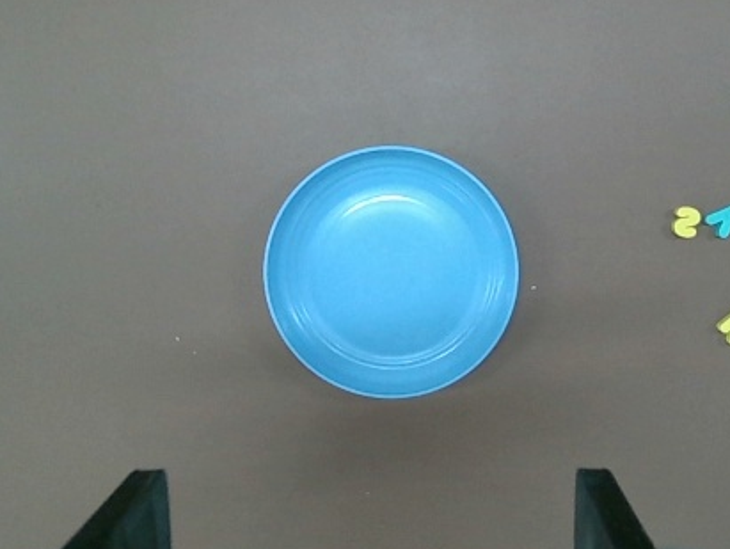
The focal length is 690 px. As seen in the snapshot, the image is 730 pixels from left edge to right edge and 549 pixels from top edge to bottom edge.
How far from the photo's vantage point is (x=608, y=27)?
20.51 inches

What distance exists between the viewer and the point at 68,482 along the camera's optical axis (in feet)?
1.98

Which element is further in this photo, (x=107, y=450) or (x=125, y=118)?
(x=107, y=450)

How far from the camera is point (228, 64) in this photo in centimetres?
54.8

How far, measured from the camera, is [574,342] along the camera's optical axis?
1.825 ft

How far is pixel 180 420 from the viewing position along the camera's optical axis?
0.59 m

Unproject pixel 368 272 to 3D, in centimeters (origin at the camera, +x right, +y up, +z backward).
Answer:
(0.4, 0.2, -55.4)

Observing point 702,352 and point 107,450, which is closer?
point 702,352

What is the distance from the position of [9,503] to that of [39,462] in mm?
44

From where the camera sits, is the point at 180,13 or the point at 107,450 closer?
the point at 180,13

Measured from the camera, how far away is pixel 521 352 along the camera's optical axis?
561 millimetres

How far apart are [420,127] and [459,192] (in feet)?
0.20

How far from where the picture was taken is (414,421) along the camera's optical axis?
0.57 m

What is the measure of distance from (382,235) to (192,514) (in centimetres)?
28.3

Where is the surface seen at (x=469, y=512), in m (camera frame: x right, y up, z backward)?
(0.088, -0.197, -0.582)

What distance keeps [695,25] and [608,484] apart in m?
0.50

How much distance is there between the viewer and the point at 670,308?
0.55 m

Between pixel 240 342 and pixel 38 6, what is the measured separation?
12.35 inches

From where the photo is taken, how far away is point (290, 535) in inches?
23.46

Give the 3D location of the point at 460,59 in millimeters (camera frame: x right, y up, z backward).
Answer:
(76, 171, -533)

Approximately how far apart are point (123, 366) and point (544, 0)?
452mm
